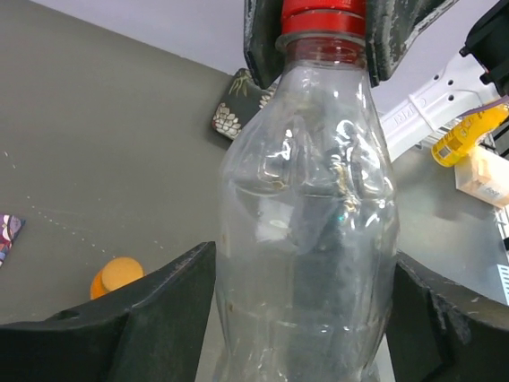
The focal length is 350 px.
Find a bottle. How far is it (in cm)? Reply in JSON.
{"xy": [309, 217], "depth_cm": 8.7}
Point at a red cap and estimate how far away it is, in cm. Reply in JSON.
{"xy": [306, 6], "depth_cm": 9.4}
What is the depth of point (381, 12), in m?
0.085
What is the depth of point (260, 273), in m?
0.094
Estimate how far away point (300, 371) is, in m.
0.095
